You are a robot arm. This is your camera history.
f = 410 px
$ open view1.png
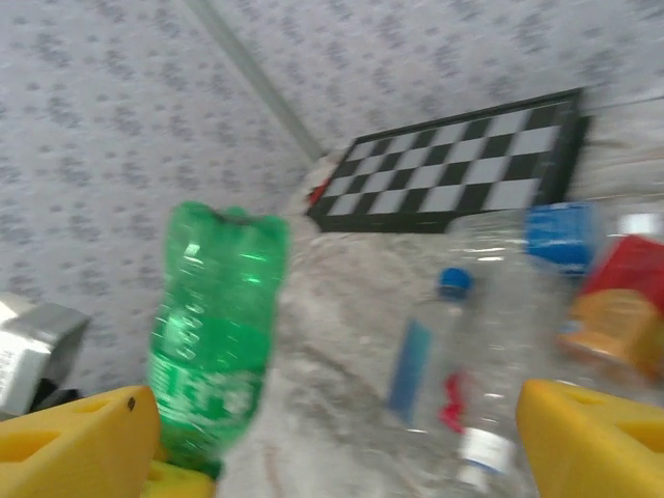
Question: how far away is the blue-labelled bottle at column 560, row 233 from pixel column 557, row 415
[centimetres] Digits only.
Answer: 28.1

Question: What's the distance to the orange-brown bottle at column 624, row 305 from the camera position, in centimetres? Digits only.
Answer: 25.8

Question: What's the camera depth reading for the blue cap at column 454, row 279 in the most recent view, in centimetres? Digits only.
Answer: 37.6

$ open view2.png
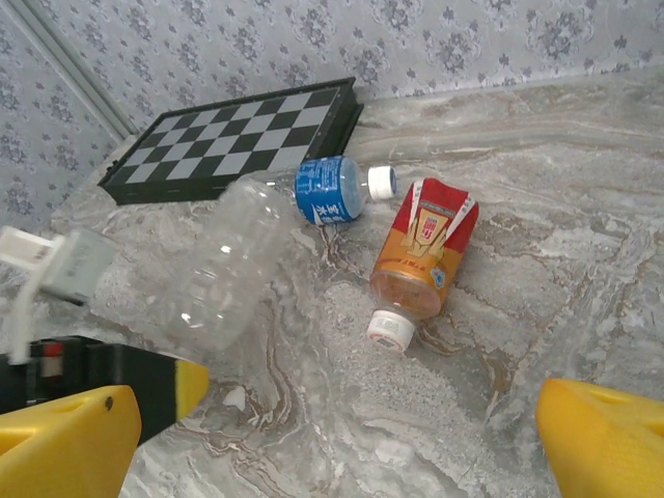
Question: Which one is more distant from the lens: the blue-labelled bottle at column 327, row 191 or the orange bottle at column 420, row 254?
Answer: blue-labelled bottle

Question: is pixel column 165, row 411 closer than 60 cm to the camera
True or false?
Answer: True.

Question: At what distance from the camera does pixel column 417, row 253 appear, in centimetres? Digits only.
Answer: 28.3

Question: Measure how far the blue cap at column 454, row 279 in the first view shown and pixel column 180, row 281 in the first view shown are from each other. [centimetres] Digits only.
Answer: 26.3

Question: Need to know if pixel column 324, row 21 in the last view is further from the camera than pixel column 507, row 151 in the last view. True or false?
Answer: True.

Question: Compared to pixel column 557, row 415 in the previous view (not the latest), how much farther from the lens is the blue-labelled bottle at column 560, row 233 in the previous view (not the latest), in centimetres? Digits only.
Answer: 24.2

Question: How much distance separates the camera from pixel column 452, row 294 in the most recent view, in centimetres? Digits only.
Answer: 31.8

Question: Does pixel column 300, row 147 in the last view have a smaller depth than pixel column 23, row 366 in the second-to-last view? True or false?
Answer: False.

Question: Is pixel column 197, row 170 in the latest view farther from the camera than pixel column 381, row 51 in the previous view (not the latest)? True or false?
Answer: False.

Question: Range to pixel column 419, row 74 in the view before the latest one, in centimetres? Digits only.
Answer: 59.3

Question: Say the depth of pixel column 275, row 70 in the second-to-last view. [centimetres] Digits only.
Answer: 75.7

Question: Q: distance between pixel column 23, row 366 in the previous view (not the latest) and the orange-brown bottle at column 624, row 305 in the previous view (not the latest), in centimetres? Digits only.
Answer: 33.6

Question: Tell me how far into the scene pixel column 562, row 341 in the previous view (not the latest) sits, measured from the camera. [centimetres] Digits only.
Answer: 27.7

